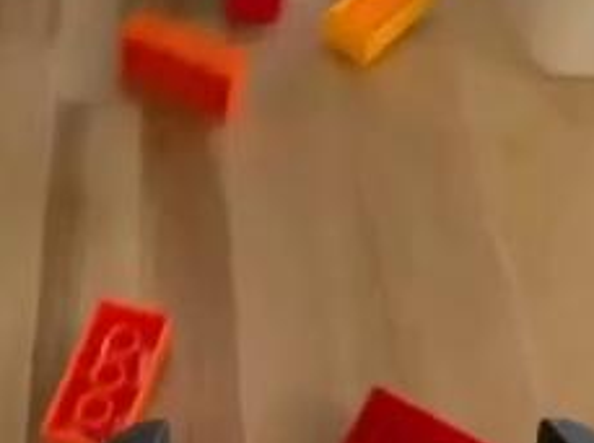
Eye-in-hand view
**Is the orange block at <182, 63> narrow enough for a 2 centimeters grip?
A: Yes
B: No**
B

**Horizontal centring check: should the orange block at <182, 63> move left or right, with the camera held still?
A: right
B: left**
A

